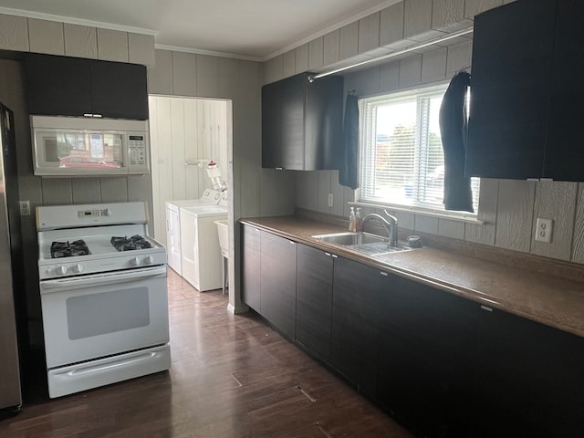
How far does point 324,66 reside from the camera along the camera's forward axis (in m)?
3.07

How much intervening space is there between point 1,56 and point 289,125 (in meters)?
2.06

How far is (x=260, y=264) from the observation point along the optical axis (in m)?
3.62

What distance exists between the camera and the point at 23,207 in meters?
2.96

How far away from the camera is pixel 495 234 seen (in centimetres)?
232

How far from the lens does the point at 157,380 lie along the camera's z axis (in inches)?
111

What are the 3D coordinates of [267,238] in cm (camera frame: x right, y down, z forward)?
(-20, 16, 345)

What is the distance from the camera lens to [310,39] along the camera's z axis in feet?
10.4

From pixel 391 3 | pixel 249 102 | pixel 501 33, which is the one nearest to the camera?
pixel 501 33

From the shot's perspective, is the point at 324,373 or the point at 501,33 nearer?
the point at 501,33

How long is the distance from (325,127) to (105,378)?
7.79 ft

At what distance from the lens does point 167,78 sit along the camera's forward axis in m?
3.51

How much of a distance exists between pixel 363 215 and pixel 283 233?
65 centimetres

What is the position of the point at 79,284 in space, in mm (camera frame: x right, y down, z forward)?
(-1292, 397, 2547)

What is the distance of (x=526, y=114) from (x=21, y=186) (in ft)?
10.3

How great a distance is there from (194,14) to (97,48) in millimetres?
774

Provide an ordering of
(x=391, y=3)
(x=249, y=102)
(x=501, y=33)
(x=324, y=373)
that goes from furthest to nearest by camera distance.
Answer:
(x=249, y=102) > (x=324, y=373) > (x=391, y=3) > (x=501, y=33)

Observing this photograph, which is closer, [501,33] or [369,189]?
[501,33]

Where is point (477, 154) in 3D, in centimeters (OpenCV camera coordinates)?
(89, -31, 200)

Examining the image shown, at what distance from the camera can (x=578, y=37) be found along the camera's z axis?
1.58 m

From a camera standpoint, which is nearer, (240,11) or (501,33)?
(501,33)

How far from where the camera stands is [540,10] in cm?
170

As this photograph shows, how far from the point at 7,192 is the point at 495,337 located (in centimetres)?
271
